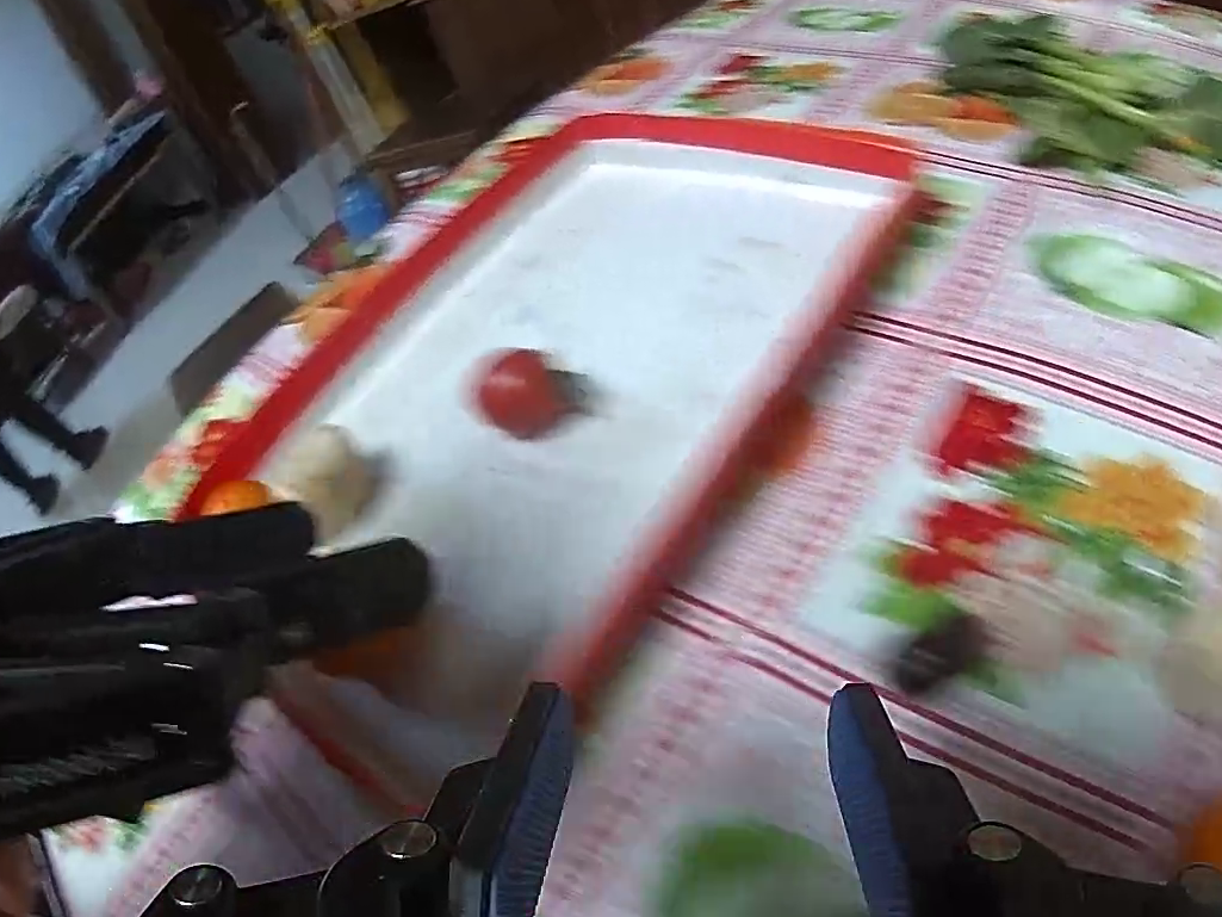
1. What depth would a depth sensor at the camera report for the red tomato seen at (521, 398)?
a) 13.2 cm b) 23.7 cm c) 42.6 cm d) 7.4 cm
b
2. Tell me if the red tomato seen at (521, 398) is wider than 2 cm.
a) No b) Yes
b
